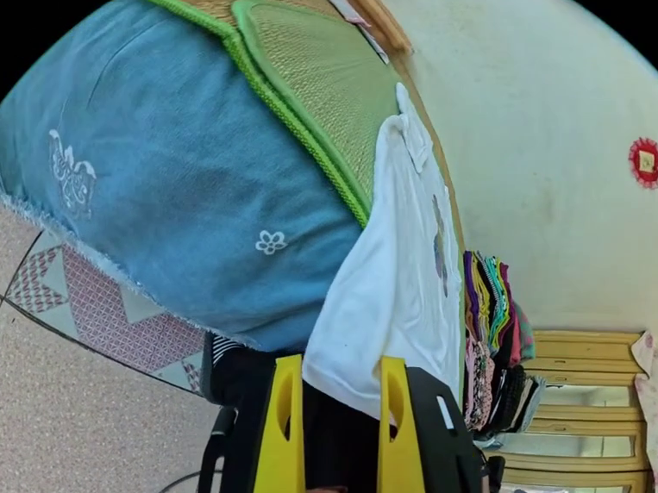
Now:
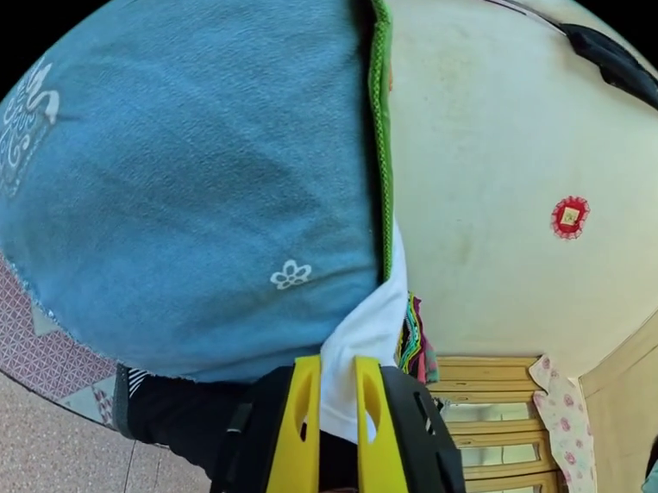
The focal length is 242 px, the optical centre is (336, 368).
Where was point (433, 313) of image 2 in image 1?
[526, 280]
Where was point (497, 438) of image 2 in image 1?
[595, 426]
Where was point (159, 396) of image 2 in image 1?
[235, 365]
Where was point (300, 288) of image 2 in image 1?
[286, 251]
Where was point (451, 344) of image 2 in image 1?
[548, 316]
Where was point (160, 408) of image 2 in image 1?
[234, 375]
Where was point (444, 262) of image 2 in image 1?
[529, 222]
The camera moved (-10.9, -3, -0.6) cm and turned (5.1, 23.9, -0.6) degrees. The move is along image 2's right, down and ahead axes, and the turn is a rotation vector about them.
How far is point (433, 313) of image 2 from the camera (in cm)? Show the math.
In image 1: (526, 280)
Lens distortion: too large to triangulate
Depth by eye ≈ 211.2 cm
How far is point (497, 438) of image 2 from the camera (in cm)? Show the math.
In image 1: (595, 426)
Lens distortion: too large to triangulate
Depth by eye ≈ 213.0 cm
